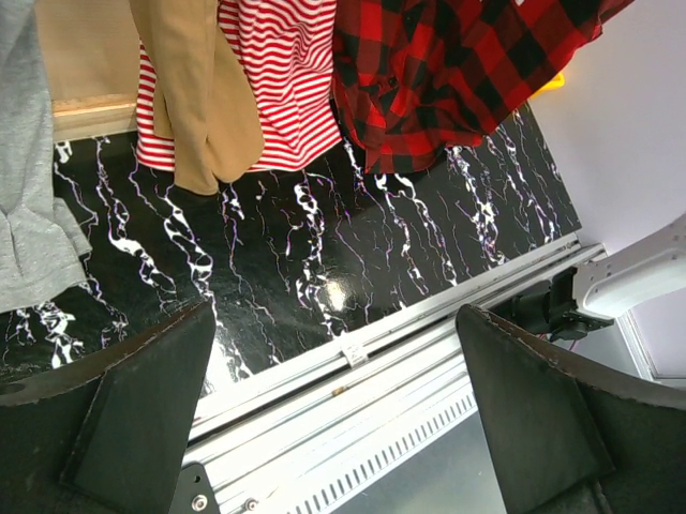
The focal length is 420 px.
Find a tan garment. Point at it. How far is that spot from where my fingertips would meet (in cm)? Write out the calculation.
Where the fingertips would meet: pixel (339, 315), depth ≈ 14.9 cm
Tan garment: pixel (206, 107), depth ≈ 40.9 cm
Forward = object depth - fingertip depth = 40.9 - 14.9 = 26.0 cm
Right of the fingertips ≈ -13.4 cm
Down from the fingertips ≈ -17.0 cm
Total distance = √(forward² + right² + down²) = √(26.0² + (-13.4)² + (-17.0)²) = 33.8 cm
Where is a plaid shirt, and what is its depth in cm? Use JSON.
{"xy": [432, 72], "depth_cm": 59.1}
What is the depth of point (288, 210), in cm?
52.9
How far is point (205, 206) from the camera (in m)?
0.48
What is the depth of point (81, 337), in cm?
39.2
